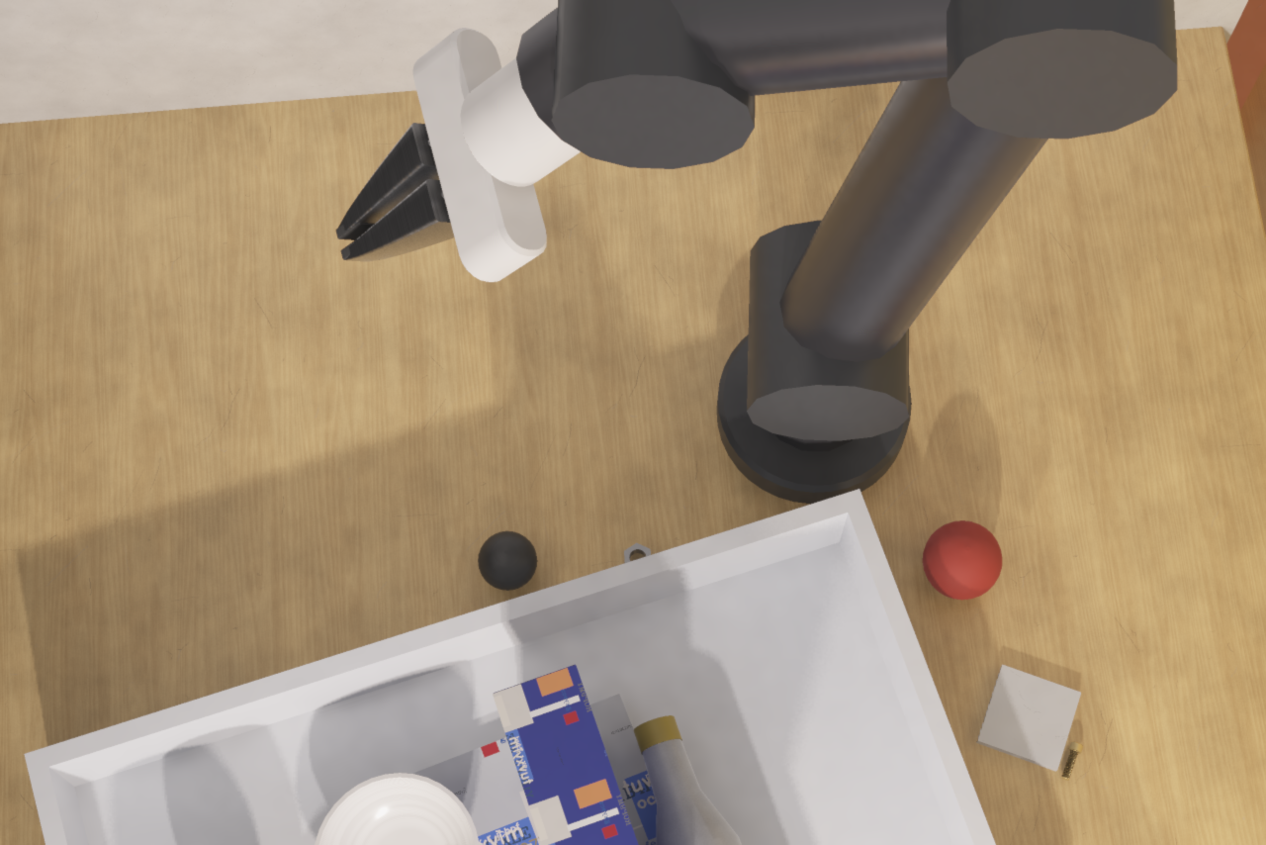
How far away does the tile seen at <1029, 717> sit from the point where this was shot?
5.1 ft
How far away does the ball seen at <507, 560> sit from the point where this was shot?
5.1 ft
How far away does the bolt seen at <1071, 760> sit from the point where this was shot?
5.1 ft
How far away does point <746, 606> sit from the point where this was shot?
5.2 ft
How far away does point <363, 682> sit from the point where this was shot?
5.1 ft
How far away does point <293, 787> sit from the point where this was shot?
5.1 ft
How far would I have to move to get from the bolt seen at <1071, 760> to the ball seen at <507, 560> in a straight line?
1.4 ft
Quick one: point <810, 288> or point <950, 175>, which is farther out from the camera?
point <810, 288>
